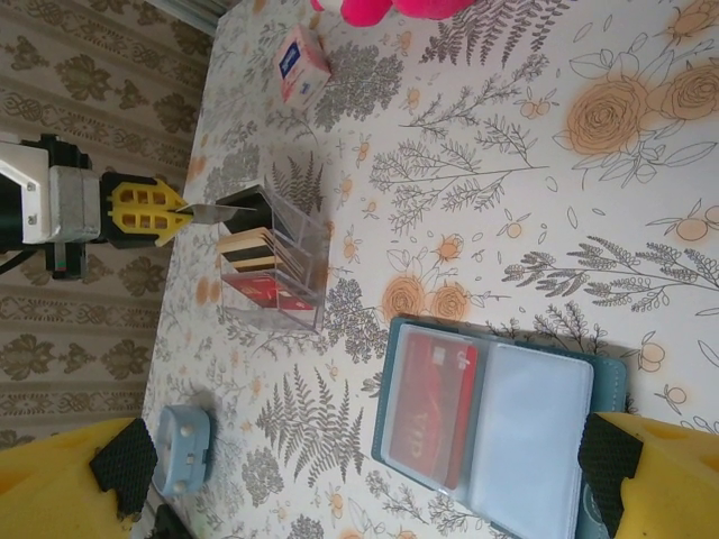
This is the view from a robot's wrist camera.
Turned upside down, would this picture show the small white-and-red packet at <303, 70> on the gripper's right?
yes
Are both of these false from the camera's view: 'the small white-and-red packet at <303, 70> is right of the gripper' and 'the gripper is left of the small white-and-red packet at <303, 70>'?
yes
